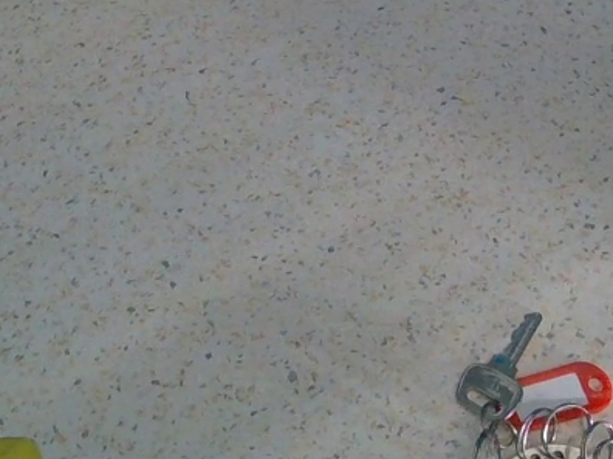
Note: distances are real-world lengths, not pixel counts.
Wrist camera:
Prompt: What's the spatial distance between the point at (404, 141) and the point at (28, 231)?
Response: Roughly 19.7 cm.

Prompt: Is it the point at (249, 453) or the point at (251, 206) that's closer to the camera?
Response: The point at (249, 453) is closest.

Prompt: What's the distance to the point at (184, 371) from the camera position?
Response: 26.7 cm, roughly.

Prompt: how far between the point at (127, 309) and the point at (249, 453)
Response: ~8.9 cm

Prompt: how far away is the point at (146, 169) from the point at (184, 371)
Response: 11.3 cm

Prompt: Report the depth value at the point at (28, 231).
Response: Looks like 31.1 cm.

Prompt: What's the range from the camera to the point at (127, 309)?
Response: I'd estimate 28.4 cm.

